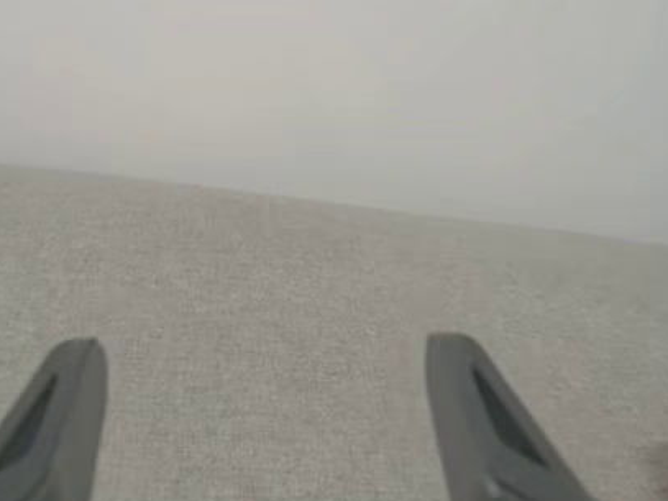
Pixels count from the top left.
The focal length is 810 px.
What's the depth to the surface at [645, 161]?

Roughly 724 mm from the viewpoint.

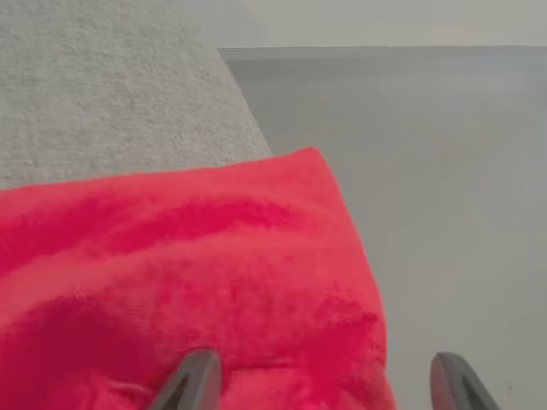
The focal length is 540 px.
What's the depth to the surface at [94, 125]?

Roughly 219 mm from the viewpoint.

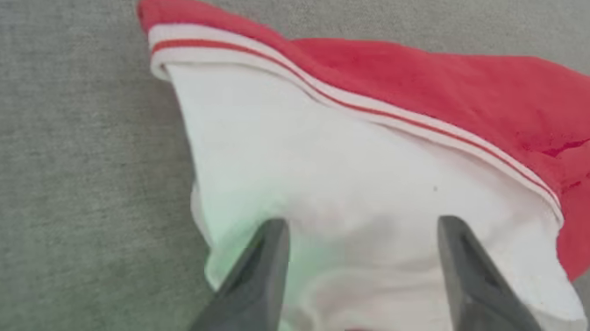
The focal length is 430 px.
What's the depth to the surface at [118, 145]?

Roughly 161 mm from the viewpoint.

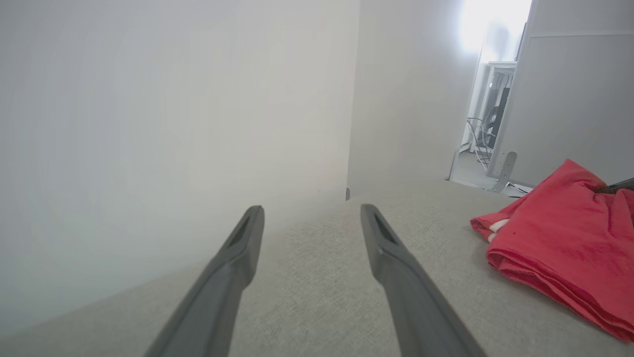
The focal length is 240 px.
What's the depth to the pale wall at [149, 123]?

Roughly 313 mm from the viewpoint.

